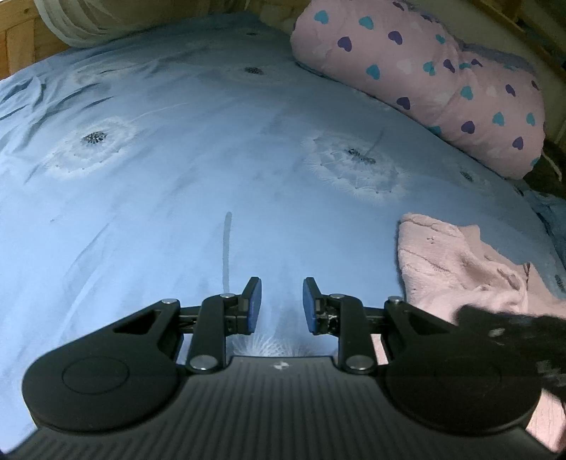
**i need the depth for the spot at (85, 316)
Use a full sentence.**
The camera sees the spot at (85, 316) at a depth of 146 millimetres.

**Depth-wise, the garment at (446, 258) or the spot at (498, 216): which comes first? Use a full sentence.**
When the garment at (446, 258) and the spot at (498, 216) are compared by distance to the camera, the closer is the garment at (446, 258).

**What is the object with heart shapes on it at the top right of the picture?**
A pillow

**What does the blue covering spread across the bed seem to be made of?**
Fabric

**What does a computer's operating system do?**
It manages the computer's hardware and lets other programs run on it.

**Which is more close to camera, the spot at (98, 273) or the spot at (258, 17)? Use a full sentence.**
Out of the spot at (98, 273) and the spot at (258, 17), closest to the camera is the spot at (98, 273).

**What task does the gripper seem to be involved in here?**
It seems to be handling a piece of pink fabric on a bed, perhaps to fold or move it.

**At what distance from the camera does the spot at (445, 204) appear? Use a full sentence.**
The camera is separated from the spot at (445, 204) by 381 millimetres.

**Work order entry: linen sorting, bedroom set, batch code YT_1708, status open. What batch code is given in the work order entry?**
YT_1708

